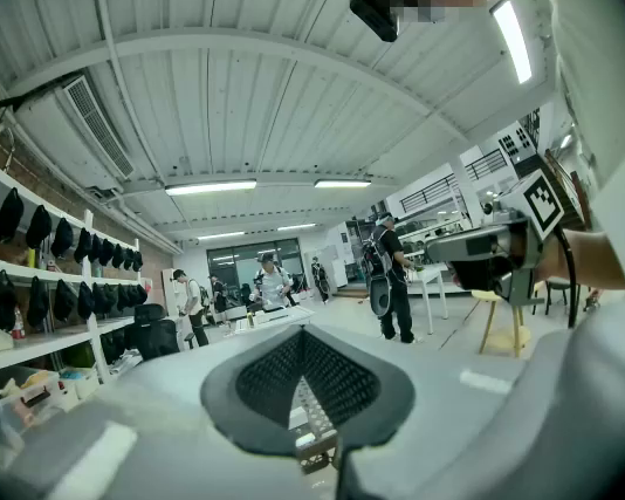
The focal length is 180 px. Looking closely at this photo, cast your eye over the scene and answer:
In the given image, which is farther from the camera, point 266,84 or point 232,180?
point 232,180

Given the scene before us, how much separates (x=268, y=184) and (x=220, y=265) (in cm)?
327.1

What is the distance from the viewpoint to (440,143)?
261.7 cm

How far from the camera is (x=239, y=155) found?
6.662 feet

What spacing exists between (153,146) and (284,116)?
1550 millimetres

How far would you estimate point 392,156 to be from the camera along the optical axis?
288.5 cm

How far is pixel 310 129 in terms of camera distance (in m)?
1.914

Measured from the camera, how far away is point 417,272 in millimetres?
2410

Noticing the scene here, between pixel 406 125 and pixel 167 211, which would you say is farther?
pixel 167 211

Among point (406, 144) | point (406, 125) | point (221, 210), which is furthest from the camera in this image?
point (221, 210)

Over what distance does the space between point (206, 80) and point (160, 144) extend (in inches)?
37.70

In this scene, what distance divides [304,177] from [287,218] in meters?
1.859

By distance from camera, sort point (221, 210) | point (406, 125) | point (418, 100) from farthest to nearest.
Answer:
point (221, 210), point (406, 125), point (418, 100)

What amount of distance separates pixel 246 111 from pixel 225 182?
0.887m

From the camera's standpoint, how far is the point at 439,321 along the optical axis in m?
2.217

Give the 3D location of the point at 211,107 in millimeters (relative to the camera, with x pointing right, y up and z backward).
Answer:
(-940, 1353, -1208)

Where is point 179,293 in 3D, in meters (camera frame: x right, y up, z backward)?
(-3.391, -1.184, -3.811)

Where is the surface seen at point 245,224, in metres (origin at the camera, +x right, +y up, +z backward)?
(-1.651, 0.624, -4.112)

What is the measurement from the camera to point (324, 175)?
302.7cm

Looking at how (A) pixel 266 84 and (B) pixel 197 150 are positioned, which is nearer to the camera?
(A) pixel 266 84

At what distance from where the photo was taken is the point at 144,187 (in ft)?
5.681

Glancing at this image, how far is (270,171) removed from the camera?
8.516ft

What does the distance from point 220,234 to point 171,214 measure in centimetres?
134.0
